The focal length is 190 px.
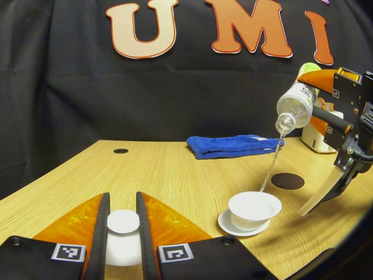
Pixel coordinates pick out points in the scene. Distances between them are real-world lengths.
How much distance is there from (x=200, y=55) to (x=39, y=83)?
69.0 centimetres

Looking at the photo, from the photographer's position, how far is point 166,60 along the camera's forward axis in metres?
0.672

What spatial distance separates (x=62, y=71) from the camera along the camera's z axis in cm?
65.0

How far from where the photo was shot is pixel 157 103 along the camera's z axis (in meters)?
0.728

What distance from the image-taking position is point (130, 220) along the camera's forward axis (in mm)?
107

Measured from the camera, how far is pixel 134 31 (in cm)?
63.4

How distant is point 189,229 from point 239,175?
0.425m

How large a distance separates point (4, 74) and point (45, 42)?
0.329 metres

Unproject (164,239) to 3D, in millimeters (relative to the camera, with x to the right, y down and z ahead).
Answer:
(-7, 63, 90)

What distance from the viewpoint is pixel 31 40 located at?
0.433 meters

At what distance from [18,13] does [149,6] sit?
0.573 metres

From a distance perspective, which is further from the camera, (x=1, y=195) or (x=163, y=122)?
(x=163, y=122)

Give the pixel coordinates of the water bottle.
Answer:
[294, 105]

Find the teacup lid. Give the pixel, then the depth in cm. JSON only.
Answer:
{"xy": [121, 227], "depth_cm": 9.8}

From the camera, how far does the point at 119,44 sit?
651 millimetres

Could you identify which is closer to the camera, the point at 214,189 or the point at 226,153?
the point at 214,189

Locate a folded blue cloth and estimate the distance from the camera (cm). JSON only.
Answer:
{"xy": [232, 145], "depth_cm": 65.2}

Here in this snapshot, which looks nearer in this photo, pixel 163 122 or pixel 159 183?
pixel 159 183

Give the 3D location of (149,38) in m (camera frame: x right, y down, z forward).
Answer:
(-0.123, -0.476, 0.647)

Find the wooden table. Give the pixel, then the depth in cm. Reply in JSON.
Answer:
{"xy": [156, 172], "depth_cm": 50.3}

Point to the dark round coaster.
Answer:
(286, 181)

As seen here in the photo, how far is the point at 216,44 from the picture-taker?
65.1 centimetres
